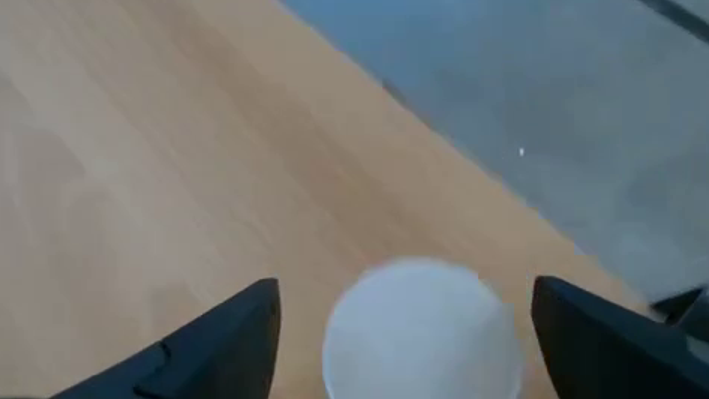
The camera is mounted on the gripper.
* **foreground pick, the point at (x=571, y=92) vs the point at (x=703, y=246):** the point at (x=703, y=246)
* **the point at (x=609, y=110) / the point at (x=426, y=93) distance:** 0.52 m
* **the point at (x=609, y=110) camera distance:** 1.37 m
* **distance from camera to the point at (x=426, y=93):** 1.42 m
